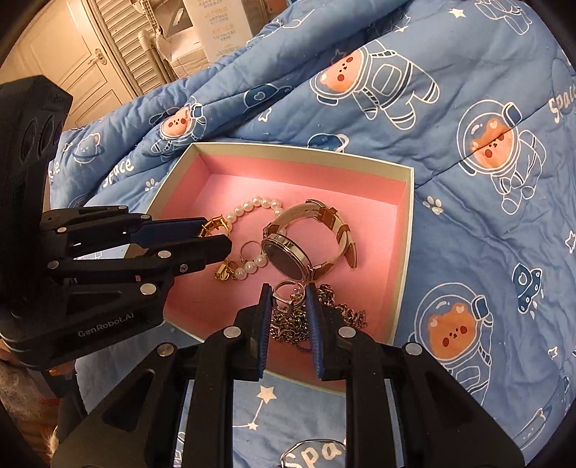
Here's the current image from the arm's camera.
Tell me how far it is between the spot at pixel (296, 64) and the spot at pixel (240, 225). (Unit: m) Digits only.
0.176

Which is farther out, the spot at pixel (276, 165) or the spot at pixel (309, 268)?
spot at pixel (276, 165)

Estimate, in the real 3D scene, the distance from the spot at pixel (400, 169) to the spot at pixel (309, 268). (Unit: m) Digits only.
0.095

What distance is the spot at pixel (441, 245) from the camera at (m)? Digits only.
0.149

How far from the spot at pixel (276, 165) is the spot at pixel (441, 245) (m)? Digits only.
0.157

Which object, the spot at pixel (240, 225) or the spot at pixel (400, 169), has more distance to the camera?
spot at pixel (240, 225)

